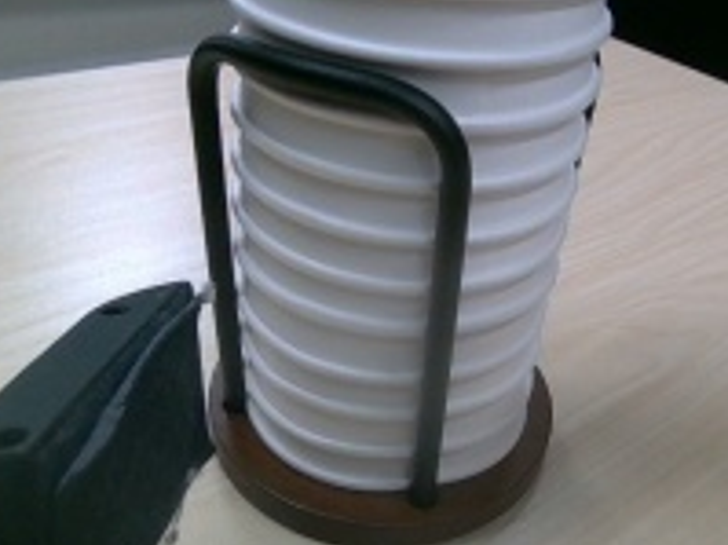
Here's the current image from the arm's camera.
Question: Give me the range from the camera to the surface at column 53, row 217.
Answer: ~34.7 cm

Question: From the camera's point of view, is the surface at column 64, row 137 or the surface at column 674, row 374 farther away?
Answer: the surface at column 64, row 137

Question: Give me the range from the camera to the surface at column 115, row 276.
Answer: ~31.4 cm

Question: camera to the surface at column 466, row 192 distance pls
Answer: ~15.8 cm

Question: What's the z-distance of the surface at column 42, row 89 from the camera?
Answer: ~46.1 cm

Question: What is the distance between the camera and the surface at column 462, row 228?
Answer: ~16.3 cm

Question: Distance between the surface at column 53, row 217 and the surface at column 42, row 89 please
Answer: ~14.7 cm

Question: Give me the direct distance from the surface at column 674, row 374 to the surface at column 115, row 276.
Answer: ~21.5 cm

